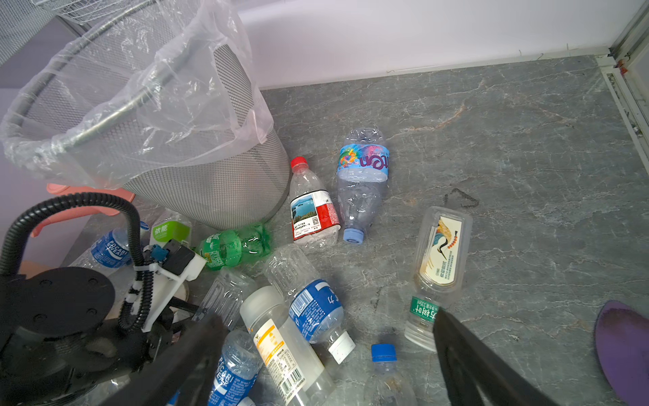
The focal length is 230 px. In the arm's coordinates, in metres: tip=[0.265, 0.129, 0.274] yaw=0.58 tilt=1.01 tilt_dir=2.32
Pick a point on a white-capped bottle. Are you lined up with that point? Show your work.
White-capped bottle: at (301, 377)
Where the gripper would land, going straight down: (377, 335)
Gap right in the picture ≈ -0.089 m
Gap up in the picture ≈ -0.041 m
Picture right, in the arm's axes = (cos(yaw), sin(yaw)) = (cos(0.58), sin(0.58)) = (0.836, 0.548)
Picture up, in the arm's axes = (-sin(yaw), cos(yaw)) = (-0.548, 0.836)
Move = gap right * picture right + gap up * picture up = -0.089 * (0.836, 0.548) + (-0.041) * (-0.548, 0.836) = (-0.052, -0.083) m
Target = tip + move = (0.265, 0.129) + (-0.052, -0.083) = (0.213, 0.046) m
Distance to move = sqrt((-0.052)^2 + (-0.083)^2) = 0.098 m
Lined up (within 0.02 m)? 0.098 >= 0.02, so no
